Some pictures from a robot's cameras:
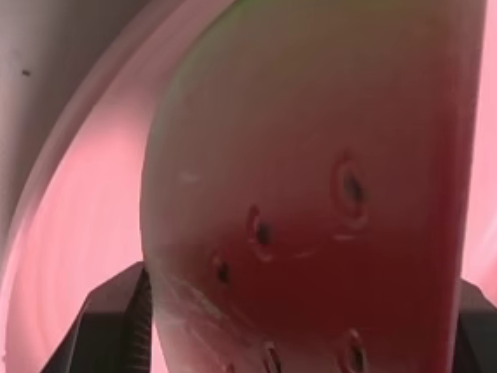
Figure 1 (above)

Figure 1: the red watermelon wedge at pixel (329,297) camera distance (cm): 8.5
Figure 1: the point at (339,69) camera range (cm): 7.7
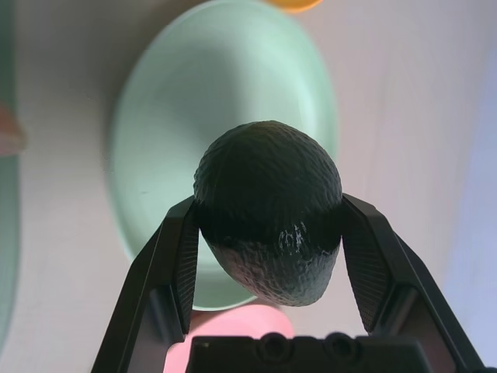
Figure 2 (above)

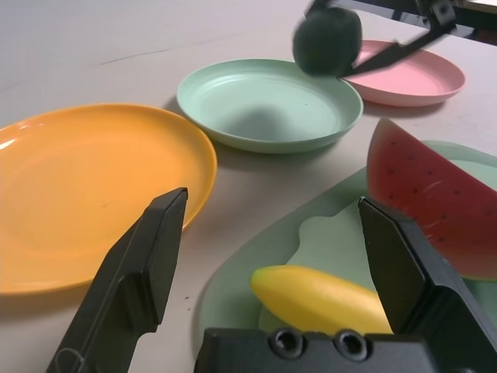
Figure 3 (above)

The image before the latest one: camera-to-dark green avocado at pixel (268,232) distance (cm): 9.6
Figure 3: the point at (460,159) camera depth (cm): 29.7
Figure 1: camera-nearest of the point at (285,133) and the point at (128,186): point at (285,133)
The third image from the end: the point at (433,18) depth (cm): 6.7
